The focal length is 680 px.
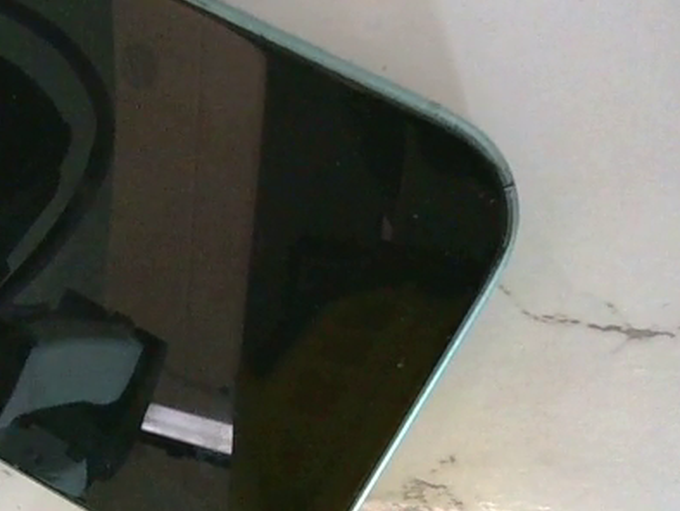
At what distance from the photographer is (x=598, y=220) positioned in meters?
0.090

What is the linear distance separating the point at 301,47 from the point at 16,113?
0.038m

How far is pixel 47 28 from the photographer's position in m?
0.085

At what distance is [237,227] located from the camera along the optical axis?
88 mm

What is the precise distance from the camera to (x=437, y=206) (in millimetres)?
84

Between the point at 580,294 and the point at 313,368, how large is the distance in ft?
0.120

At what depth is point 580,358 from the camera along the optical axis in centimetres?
9.4

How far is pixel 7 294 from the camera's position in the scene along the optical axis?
9.5 centimetres

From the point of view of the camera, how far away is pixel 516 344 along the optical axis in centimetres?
9.5

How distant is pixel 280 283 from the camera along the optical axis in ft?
0.291

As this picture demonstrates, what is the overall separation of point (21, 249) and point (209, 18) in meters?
0.041

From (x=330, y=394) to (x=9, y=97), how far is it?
0.190 feet

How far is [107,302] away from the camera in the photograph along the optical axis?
9.3cm

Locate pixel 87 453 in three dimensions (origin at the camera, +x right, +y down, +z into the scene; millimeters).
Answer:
(-39, 31, 100)

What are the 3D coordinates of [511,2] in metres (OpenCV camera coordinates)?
(0.020, -0.030, 0.086)

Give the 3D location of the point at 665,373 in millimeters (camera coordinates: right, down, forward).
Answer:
(43, 16, 93)

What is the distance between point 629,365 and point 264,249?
0.051 metres

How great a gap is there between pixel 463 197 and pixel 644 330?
0.032 meters
